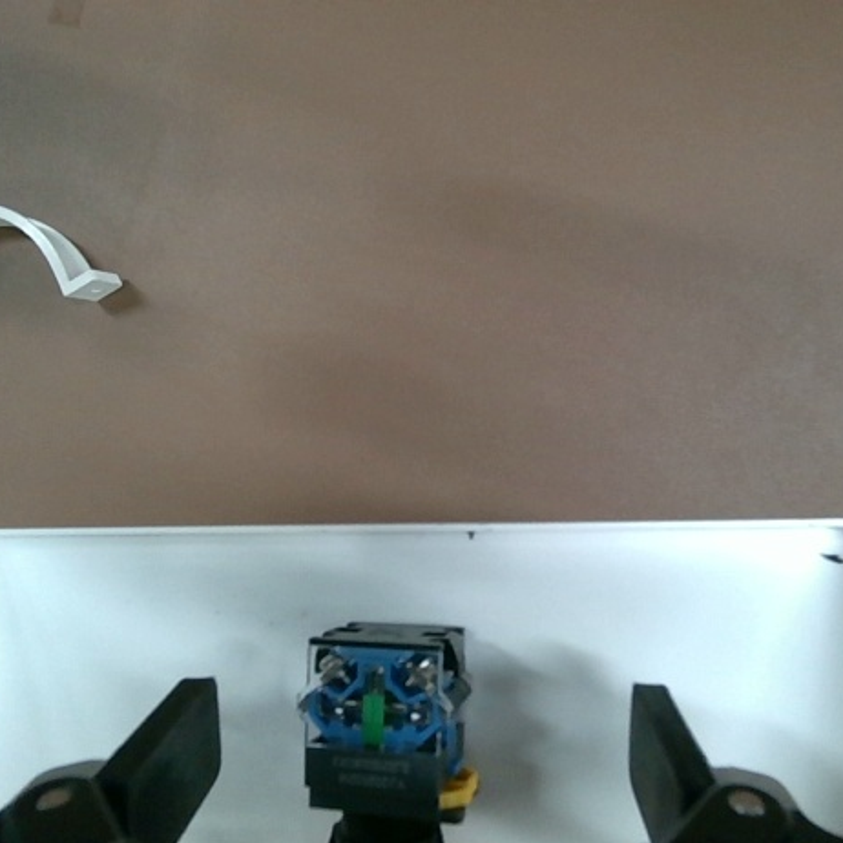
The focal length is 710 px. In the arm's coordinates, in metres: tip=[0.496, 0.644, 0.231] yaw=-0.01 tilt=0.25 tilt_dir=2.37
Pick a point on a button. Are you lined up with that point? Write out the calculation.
Button: pixel (382, 728)
Going straight down, the gripper lands at: (436, 690)
Offset right in the image ≈ -0.013 m
Offset up in the image ≈ -0.009 m
Image right, in the arm's axes = (cos(yaw), sin(yaw)) = (cos(-0.01), sin(-0.01)) = (1.000, -0.010)
Image up, in the arm's axes = (-sin(yaw), cos(yaw)) = (0.010, 1.000)
Move = offset right × image right + offset up × image up = -0.013 × (1.000, -0.010) + (-0.009) × (0.010, 1.000) = (-0.013, -0.009) m
Goal = tip + move = (0.496, 0.644) + (-0.013, -0.009) = (0.483, 0.635) m
Length of the move = √((-0.013)² + (-0.009)²) = 0.016 m
Lined up (within 0.02 m)? 0.016 < 0.02, so yes
